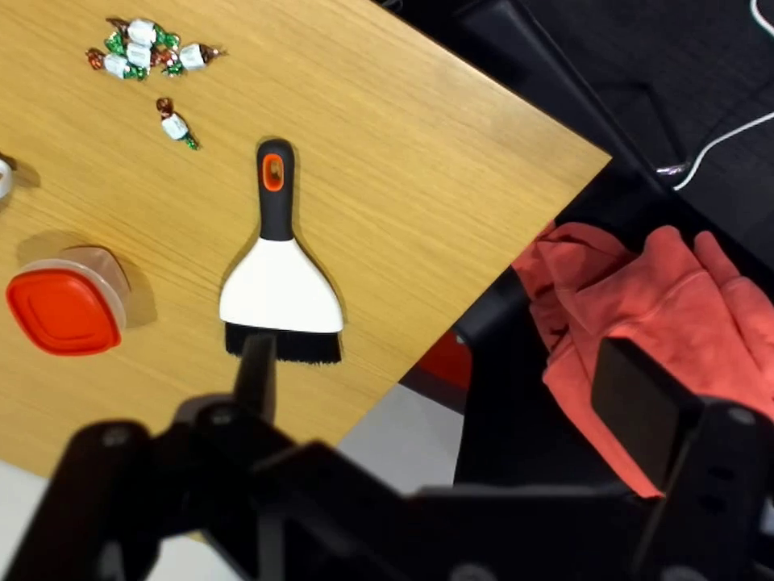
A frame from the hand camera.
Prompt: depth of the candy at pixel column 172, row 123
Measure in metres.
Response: 0.576

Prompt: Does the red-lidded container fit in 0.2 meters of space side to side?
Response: Yep.

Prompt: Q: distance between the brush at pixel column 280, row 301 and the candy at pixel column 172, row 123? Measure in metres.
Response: 0.231

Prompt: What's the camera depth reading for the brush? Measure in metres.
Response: 0.694

